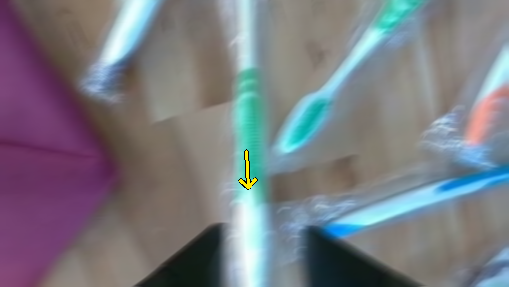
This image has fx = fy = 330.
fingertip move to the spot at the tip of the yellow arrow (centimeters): left: 0, then up: 0, then forward: 5
